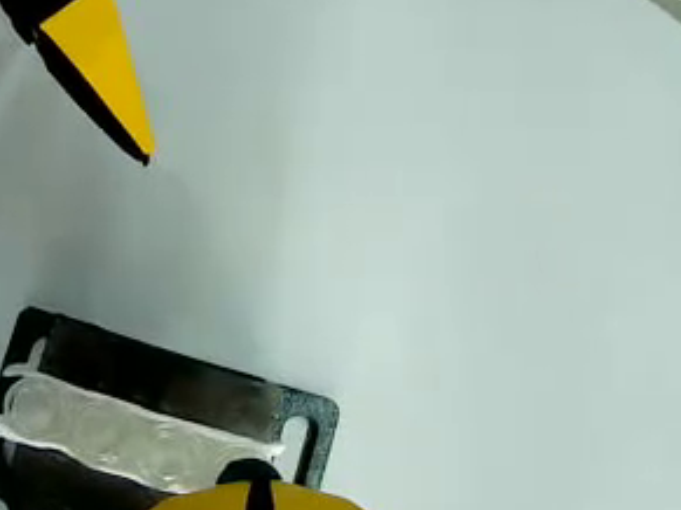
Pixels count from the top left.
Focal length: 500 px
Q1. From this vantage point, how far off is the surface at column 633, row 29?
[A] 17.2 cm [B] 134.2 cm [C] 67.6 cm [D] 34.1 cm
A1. [D]

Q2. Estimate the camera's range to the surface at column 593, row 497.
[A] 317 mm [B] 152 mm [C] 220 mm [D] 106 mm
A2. [C]

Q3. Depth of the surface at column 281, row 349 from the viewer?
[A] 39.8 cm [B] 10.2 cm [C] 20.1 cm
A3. [C]

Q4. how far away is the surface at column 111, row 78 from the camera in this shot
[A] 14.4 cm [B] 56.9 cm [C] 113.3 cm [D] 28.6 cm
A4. [A]

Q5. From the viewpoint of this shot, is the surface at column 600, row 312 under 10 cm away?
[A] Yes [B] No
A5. [B]

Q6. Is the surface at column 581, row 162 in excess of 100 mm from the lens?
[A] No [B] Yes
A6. [B]

